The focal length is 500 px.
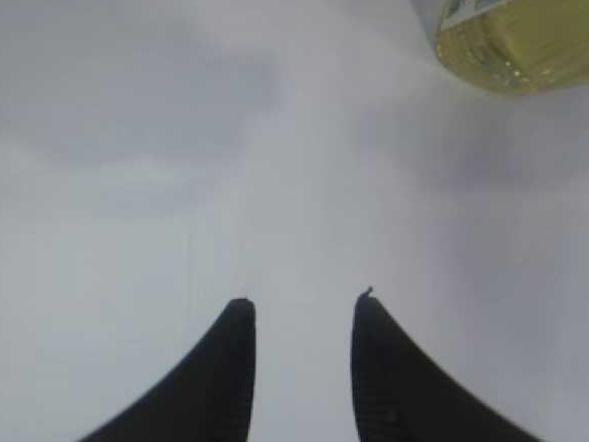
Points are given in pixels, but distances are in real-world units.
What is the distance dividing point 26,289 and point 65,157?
2.71 inches

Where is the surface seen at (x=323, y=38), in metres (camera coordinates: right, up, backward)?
(0.015, 0.091, -0.246)

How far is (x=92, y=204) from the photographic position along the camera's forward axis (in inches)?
9.77

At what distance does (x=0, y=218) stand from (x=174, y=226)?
8.3 cm

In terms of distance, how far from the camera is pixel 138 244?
0.254 meters

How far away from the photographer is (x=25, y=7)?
9.05 inches

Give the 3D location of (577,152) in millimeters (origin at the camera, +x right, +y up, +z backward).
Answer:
(153, 37, -271)

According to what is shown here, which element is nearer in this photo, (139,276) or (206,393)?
(206,393)

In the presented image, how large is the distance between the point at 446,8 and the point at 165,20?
0.137m

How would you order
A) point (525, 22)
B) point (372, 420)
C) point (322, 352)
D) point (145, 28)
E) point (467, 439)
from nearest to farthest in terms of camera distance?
point (467, 439) → point (372, 420) → point (525, 22) → point (145, 28) → point (322, 352)

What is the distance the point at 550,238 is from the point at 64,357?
0.266 m

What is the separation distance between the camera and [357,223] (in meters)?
0.264

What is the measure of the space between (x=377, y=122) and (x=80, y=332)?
0.186 meters

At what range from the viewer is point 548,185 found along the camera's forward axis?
0.272 m

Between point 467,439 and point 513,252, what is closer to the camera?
point 467,439

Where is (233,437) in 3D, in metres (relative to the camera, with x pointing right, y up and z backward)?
(-0.011, -0.038, -0.091)

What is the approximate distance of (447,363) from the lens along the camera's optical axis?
283 millimetres

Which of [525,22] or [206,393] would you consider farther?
[525,22]

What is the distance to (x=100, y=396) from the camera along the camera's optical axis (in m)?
0.265

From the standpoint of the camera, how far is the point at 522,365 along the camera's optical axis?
288 millimetres

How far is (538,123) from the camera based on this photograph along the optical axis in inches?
10.46

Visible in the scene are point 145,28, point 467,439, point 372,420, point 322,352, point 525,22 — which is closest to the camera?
point 467,439

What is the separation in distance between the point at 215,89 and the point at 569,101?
187 mm
